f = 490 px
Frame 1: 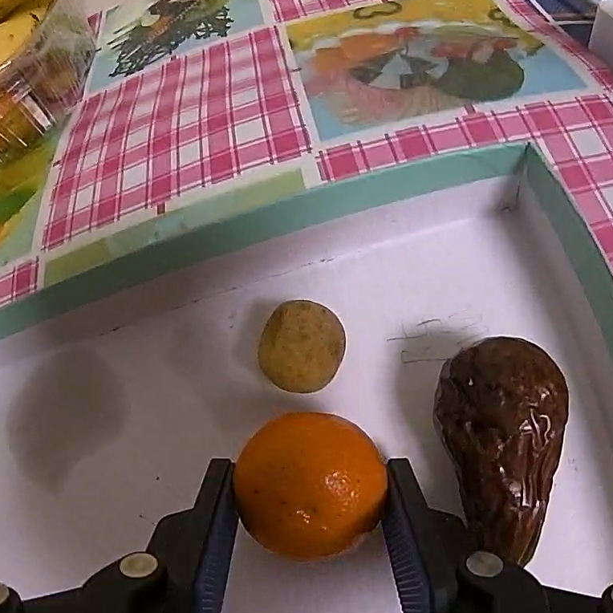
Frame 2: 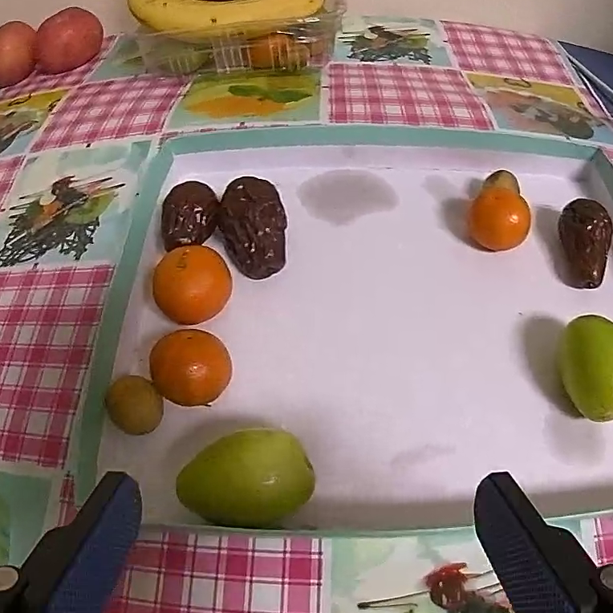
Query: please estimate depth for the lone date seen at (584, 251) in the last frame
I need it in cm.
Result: Roughly 23.5 centimetres.
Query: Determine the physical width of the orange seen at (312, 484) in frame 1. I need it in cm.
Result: 3.4 centimetres, roughly.
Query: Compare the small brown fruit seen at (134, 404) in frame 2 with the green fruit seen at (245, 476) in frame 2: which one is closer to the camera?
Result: The green fruit is closer.
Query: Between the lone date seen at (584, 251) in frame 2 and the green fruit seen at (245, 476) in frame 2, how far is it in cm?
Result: 21.0 centimetres or so.
